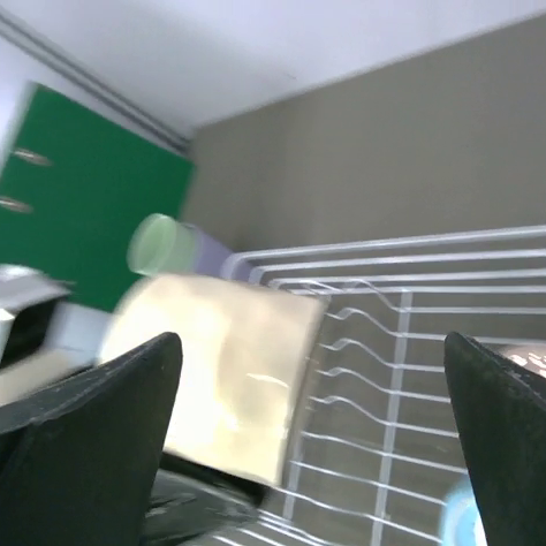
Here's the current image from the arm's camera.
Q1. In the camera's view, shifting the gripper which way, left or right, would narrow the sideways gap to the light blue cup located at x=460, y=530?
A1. Right

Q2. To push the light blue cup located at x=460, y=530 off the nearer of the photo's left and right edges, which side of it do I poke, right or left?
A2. Left

